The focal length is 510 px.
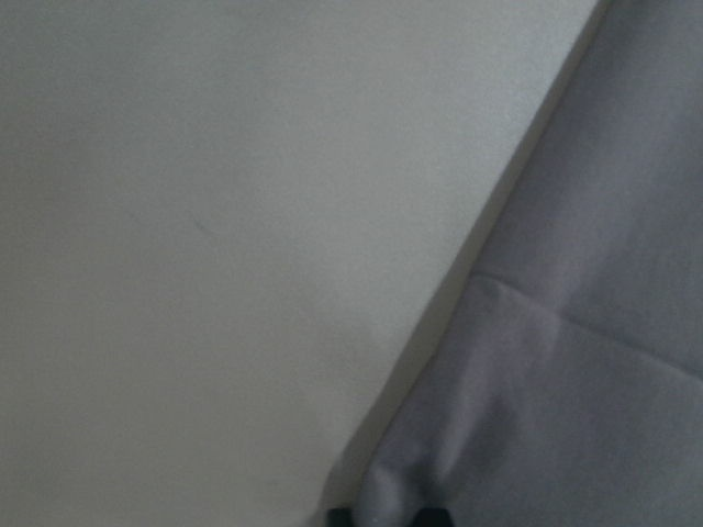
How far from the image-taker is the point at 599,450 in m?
0.17

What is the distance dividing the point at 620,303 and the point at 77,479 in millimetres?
179

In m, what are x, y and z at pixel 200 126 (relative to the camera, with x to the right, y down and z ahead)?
(-0.047, -0.043, 0.157)

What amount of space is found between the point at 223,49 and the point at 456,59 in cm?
7.5

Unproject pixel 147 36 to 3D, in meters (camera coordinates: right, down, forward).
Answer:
(-0.063, -0.071, 0.157)

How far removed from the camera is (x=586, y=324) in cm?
17.1

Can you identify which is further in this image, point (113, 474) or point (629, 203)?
point (629, 203)

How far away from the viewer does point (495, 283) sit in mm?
167

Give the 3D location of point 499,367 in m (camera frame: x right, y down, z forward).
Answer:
(0.048, 0.033, 0.166)

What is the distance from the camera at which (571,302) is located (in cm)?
17.1

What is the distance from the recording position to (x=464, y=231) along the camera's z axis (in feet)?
0.54

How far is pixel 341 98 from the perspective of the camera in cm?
16.3

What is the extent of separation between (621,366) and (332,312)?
3.90 inches

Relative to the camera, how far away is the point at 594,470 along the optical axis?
0.17 metres

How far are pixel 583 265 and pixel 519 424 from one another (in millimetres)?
57

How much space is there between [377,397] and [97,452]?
8.4cm

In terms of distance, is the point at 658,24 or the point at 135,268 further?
the point at 658,24

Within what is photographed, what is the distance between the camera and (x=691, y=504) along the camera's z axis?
0.556ft

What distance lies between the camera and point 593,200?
17.0 cm

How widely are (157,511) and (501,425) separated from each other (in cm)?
10.8

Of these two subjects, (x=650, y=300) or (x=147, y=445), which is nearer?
(x=147, y=445)
